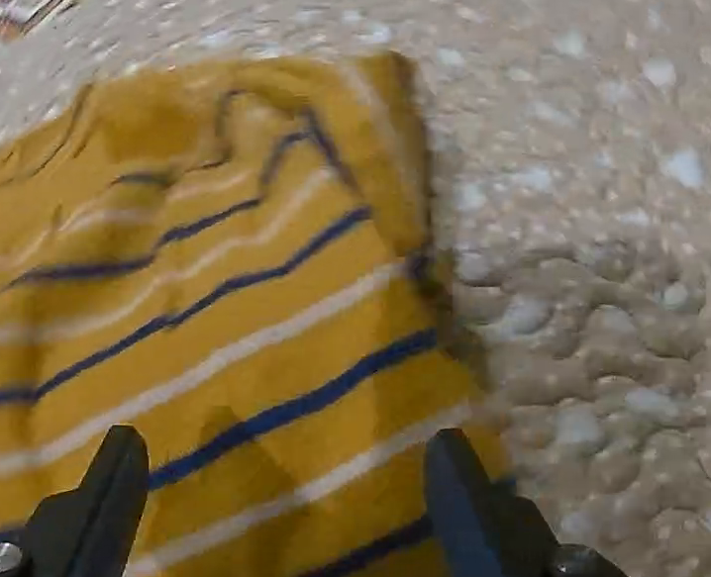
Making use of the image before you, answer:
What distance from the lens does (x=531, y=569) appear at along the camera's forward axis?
7.8 cm

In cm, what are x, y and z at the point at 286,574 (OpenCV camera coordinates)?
(-1.6, 7.1, 13.9)

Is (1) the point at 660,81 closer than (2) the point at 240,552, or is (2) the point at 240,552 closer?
(2) the point at 240,552

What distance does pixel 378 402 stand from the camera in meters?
0.15

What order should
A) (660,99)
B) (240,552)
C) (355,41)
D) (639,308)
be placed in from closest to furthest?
(240,552) < (639,308) < (660,99) < (355,41)

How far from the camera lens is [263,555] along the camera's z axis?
139mm

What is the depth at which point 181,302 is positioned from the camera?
0.19 metres

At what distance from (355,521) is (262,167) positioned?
127 millimetres

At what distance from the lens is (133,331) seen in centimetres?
18.6

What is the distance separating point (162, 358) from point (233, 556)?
0.210 ft

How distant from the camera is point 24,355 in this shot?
0.19 meters

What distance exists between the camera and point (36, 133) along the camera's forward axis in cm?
33.2

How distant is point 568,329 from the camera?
0.626 feet

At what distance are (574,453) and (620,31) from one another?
0.22 m

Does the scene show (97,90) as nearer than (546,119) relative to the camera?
No

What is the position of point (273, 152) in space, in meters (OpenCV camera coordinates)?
(-0.029, -0.049, 0.213)

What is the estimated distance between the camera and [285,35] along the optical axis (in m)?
0.34

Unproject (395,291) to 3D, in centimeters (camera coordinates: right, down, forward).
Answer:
(1.1, 0.1, 16.4)

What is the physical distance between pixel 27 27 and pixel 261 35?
325 millimetres

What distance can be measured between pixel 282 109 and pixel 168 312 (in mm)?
90

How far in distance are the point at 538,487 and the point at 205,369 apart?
102mm

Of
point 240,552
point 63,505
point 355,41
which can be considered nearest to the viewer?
point 63,505

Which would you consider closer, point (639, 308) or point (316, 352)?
point (316, 352)
